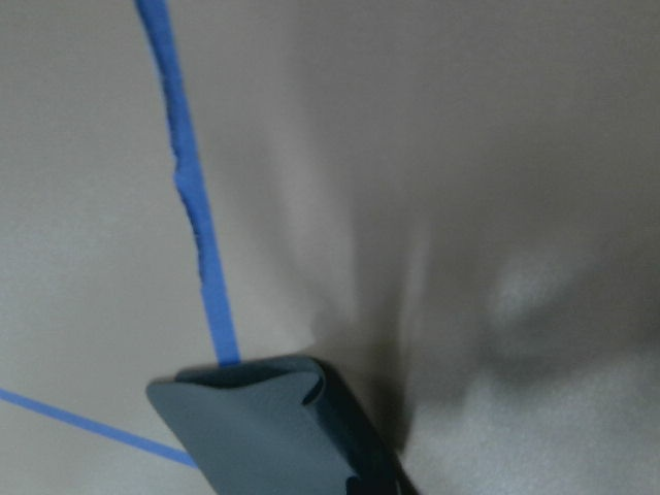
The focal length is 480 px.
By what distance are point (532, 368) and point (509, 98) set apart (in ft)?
0.233

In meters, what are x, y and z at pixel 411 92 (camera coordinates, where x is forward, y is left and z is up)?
(0.099, -0.017, 0.032)

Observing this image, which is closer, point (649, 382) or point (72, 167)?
point (649, 382)

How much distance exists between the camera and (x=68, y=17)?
0.121 meters

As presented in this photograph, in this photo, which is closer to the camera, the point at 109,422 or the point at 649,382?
the point at 649,382

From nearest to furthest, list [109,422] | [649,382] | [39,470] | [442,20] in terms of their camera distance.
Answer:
[442,20] → [649,382] → [109,422] → [39,470]

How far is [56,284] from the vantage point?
0.186m

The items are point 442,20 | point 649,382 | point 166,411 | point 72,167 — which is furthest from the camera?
point 166,411

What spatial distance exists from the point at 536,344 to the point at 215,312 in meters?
0.099

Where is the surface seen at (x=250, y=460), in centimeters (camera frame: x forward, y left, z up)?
(18.7, 3.2, -8.4)

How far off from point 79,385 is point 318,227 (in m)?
0.164

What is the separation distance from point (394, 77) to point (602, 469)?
122 millimetres

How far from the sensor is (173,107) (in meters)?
0.124

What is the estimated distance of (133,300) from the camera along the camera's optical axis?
6.81 inches

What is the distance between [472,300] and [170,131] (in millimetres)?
91

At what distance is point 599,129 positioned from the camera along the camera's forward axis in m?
0.090

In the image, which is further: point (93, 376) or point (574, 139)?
point (93, 376)

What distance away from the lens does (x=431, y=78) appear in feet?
0.317

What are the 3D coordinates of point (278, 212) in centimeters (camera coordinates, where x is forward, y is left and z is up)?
(12.9, 1.4, 0.9)

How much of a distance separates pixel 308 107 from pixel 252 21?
0.022 metres

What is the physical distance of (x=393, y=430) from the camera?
15.7 cm

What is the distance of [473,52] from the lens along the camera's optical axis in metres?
0.091

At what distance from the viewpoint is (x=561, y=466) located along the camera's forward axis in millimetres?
138
